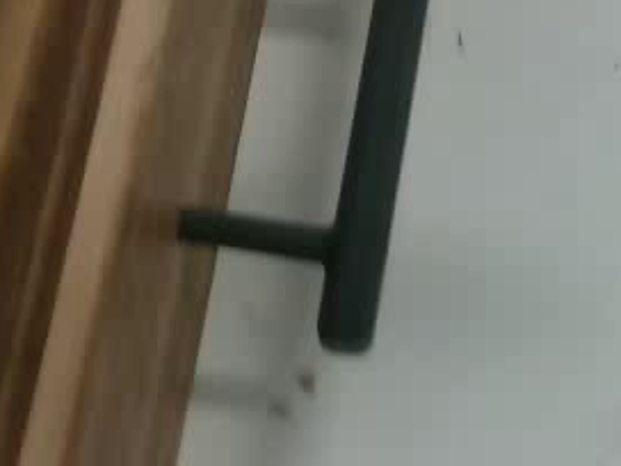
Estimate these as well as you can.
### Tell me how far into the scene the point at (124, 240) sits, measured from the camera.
0.315 m

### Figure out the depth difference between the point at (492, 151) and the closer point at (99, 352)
0.143 m

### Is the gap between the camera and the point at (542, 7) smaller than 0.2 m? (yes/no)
no

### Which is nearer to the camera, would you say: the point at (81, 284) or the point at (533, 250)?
the point at (81, 284)

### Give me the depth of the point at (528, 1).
0.468 m

